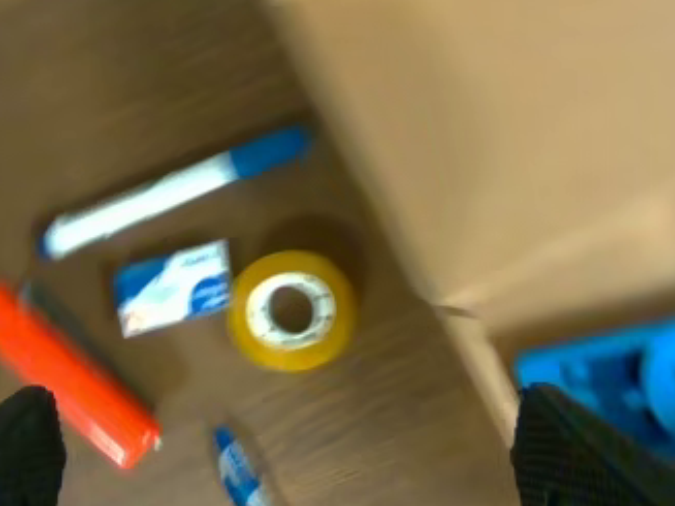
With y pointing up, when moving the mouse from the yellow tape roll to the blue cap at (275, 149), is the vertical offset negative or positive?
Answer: positive
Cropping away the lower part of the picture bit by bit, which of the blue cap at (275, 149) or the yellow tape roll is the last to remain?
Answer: the blue cap
